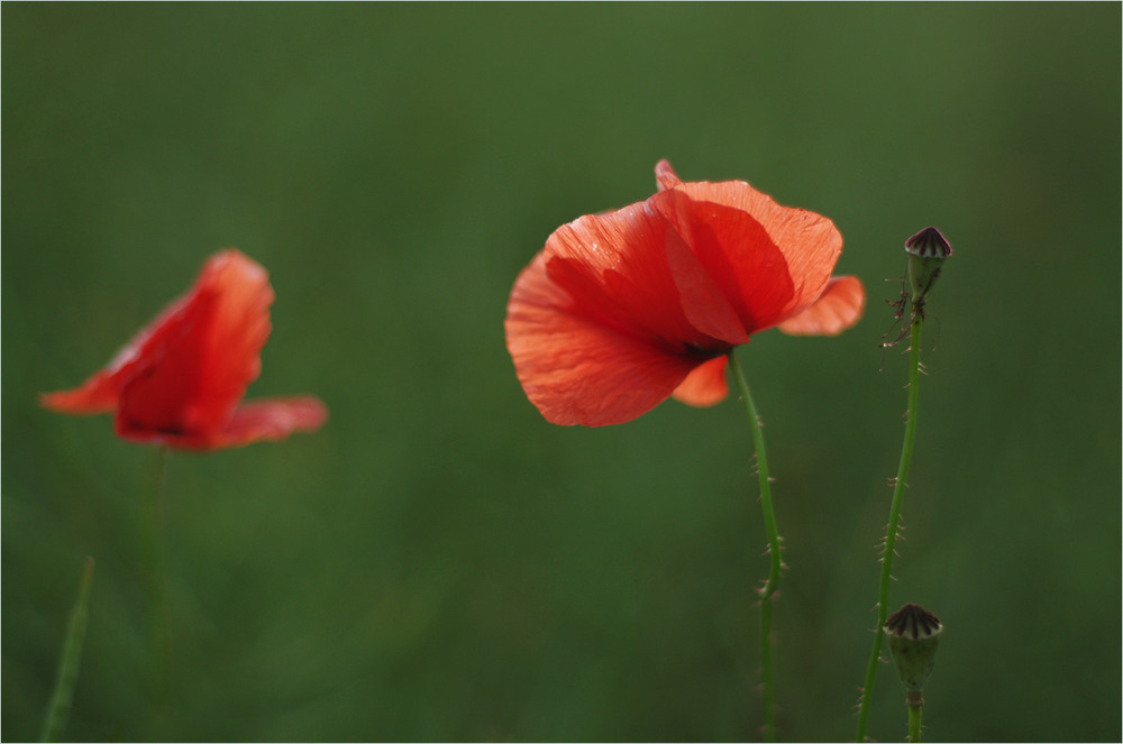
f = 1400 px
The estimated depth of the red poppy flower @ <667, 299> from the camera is 26.5 centimetres.
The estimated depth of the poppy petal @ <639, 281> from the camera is 26.4 centimetres.
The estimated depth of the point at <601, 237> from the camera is 26.1 centimetres.
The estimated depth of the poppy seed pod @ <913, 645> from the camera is 21.8 centimetres.
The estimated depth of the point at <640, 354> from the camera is 27.2 centimetres.
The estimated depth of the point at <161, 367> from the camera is 34.4 centimetres.
